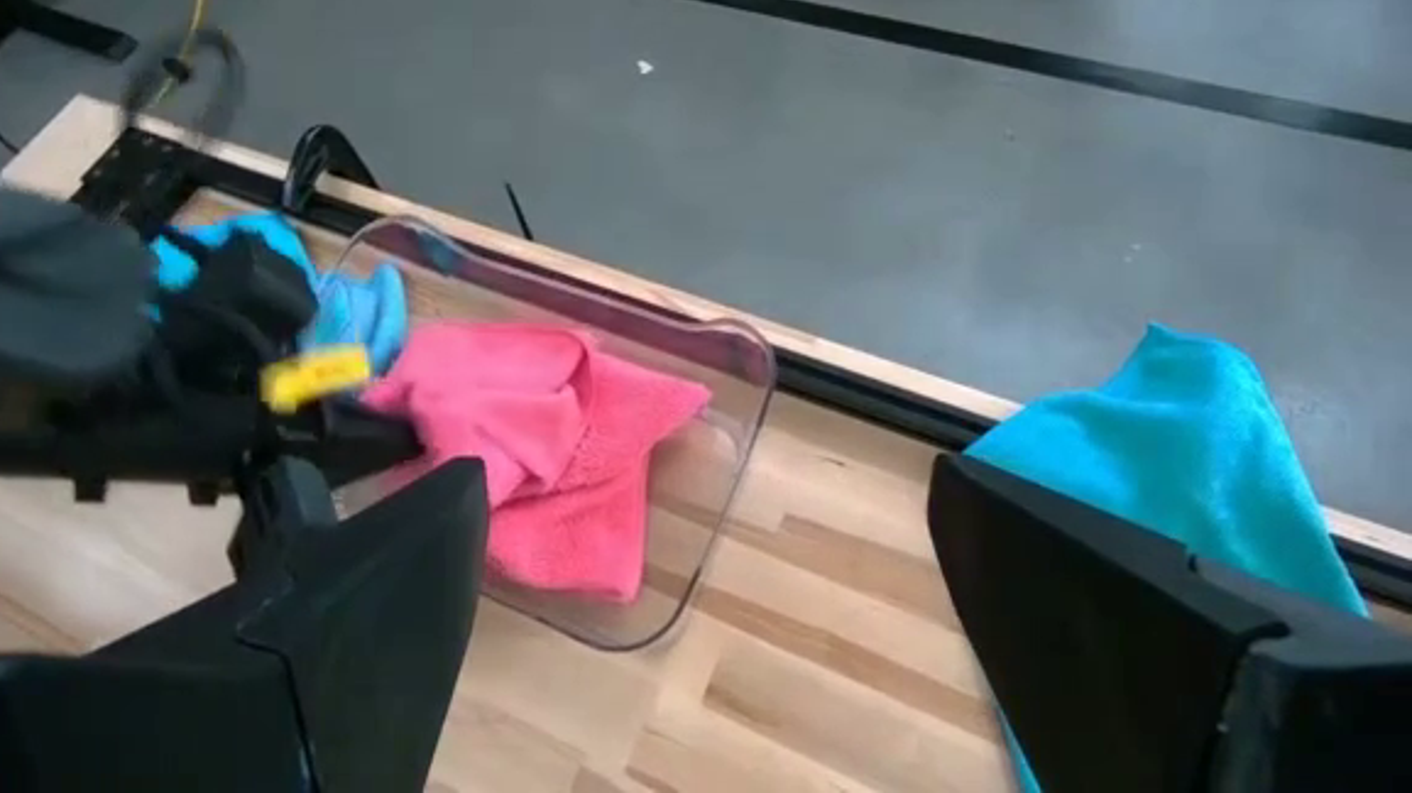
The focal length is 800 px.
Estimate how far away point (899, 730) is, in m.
0.40
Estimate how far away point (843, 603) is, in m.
0.43
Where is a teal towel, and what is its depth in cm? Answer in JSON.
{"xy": [1163, 449], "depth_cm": 41.1}
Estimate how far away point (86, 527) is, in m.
0.51
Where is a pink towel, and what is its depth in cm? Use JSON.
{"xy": [517, 397], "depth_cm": 43.6}
